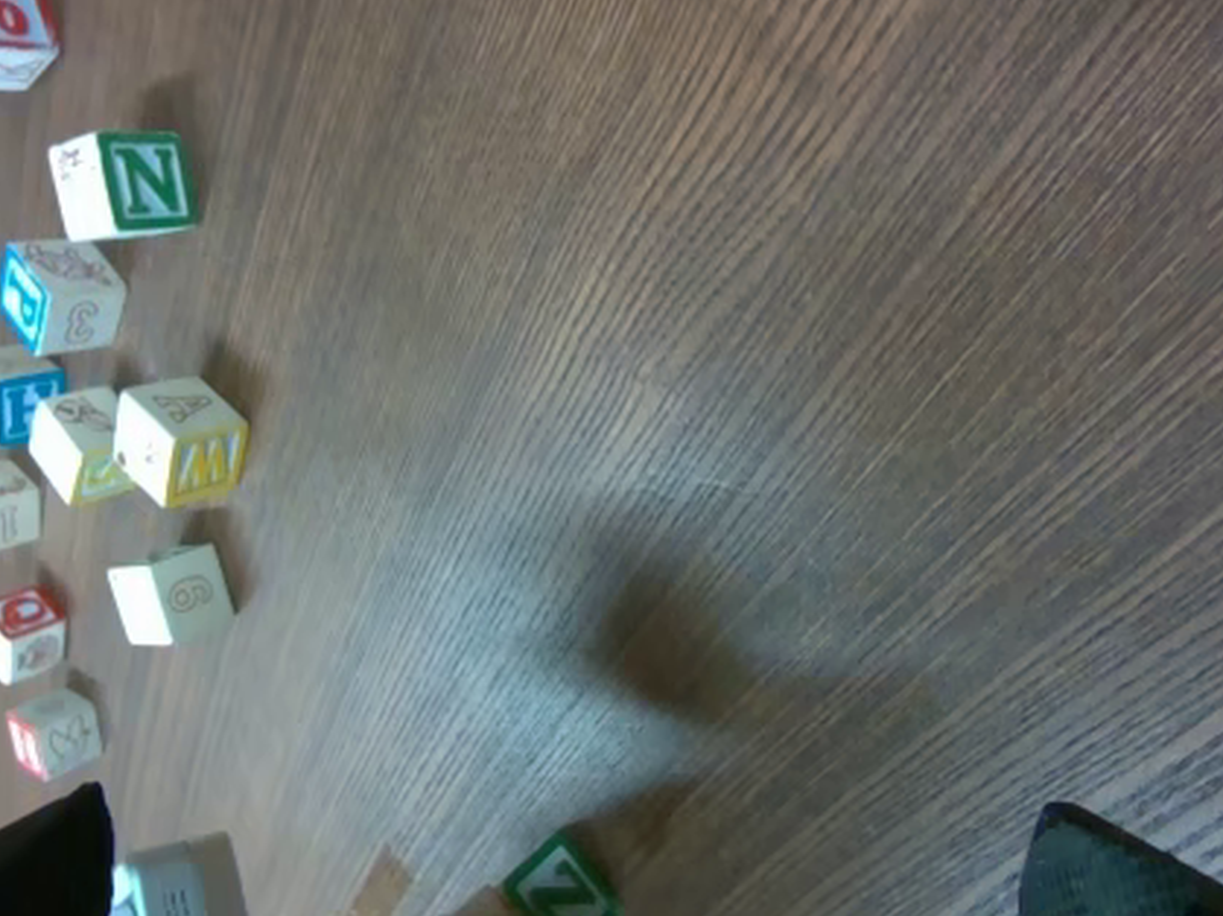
Q: Does the yellow-faced cube at (x=179, y=444) fit in 2.9 cm of space side to side?
A: No.
